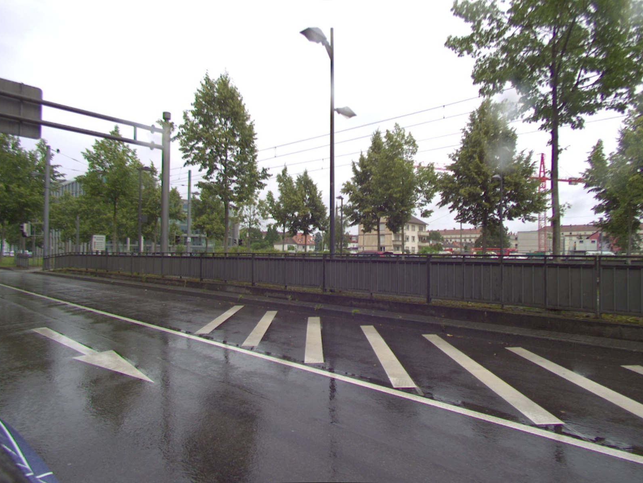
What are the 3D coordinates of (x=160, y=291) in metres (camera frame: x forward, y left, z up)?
(14.17, 5.63, -1.69)

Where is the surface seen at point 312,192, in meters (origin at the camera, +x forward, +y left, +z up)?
(42.69, 0.95, 5.02)

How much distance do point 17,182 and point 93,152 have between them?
19083mm

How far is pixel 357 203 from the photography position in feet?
115

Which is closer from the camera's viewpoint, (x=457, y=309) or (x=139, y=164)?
(x=457, y=309)

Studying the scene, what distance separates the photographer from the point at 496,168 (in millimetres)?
29337

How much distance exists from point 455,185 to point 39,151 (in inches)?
1336

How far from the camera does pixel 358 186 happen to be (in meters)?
37.0

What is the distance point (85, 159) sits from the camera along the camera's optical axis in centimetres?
1957

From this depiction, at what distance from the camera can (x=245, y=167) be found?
14030 millimetres

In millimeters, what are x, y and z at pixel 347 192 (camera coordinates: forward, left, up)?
(34496, -2271, 4100)

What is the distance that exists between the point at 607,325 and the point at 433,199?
610 inches

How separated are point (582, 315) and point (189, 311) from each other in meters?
11.4

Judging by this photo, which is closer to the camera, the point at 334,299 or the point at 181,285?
the point at 334,299

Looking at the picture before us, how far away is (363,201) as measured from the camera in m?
37.2

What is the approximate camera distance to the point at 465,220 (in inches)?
1198

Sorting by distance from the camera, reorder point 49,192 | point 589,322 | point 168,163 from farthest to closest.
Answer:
point 49,192 → point 168,163 → point 589,322

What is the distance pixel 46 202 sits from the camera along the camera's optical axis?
29.2 m

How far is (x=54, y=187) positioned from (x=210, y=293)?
1209 inches

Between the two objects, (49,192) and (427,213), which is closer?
(427,213)

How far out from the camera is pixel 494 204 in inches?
1094

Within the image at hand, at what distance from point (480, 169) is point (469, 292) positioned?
73.9 feet

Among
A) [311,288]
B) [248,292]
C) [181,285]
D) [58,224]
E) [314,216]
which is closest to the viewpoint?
[311,288]
